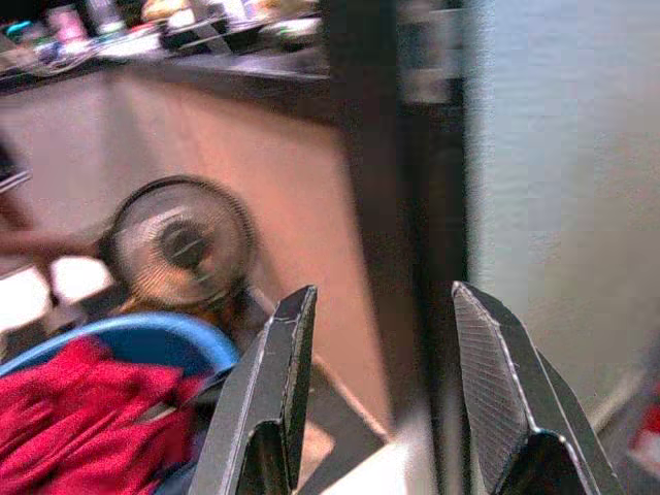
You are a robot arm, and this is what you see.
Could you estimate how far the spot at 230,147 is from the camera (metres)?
0.895 m
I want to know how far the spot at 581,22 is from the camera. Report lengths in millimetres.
267 mm
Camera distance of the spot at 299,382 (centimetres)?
7.9 cm
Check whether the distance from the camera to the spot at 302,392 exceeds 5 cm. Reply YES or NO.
YES
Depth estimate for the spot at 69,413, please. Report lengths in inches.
14.9 in
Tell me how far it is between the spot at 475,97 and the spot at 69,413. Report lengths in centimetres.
42.7 cm
